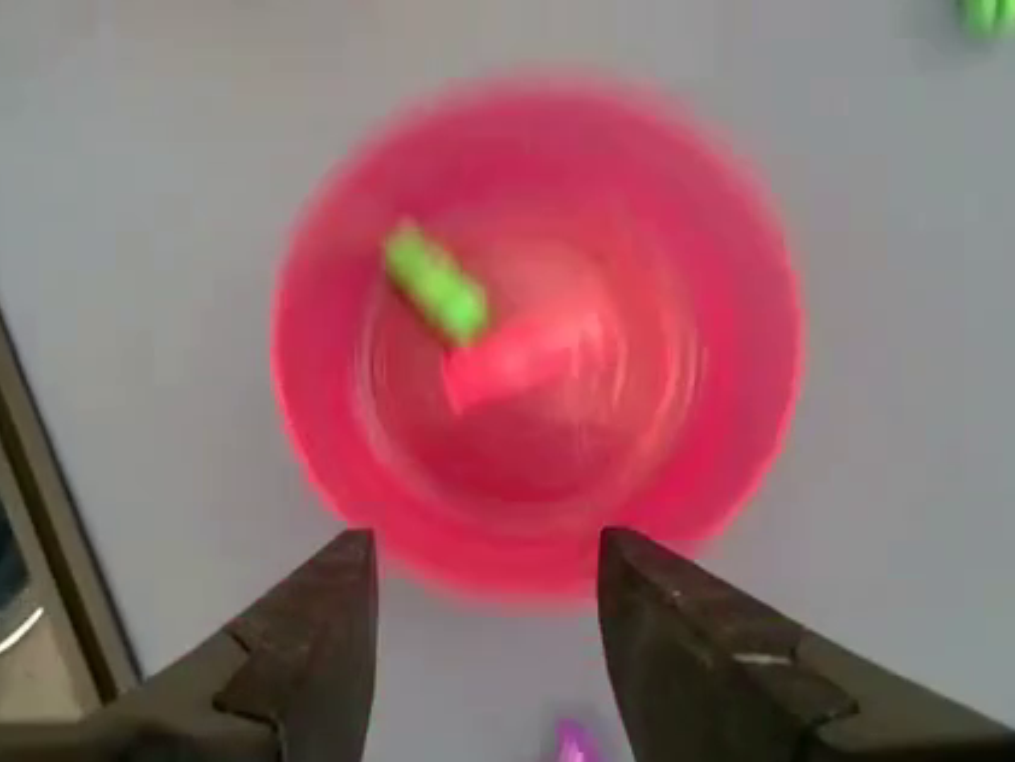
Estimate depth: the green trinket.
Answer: 8 inches
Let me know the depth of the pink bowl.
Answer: 8 inches
